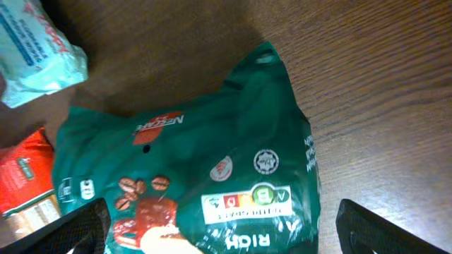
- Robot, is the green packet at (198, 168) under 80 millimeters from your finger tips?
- Yes
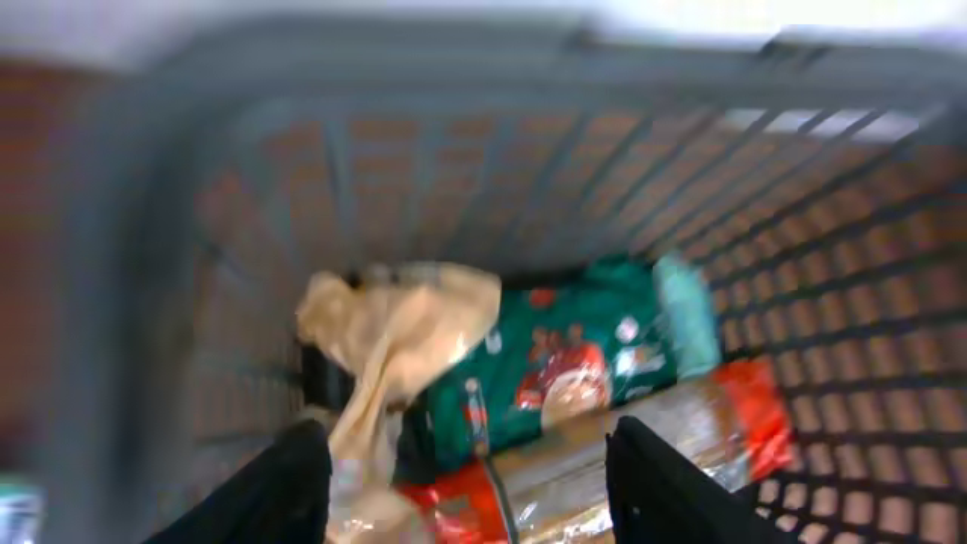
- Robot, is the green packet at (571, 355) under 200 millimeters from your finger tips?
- No
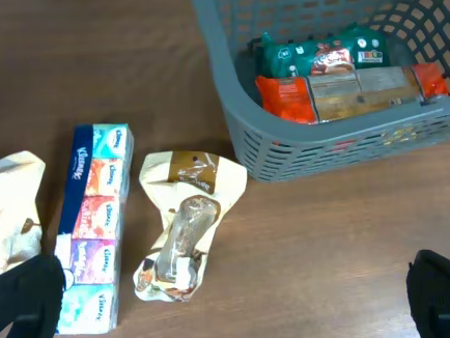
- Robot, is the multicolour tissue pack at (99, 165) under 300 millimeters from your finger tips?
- No
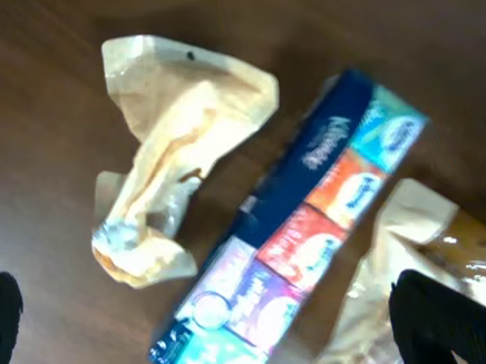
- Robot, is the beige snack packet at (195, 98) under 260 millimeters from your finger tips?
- Yes
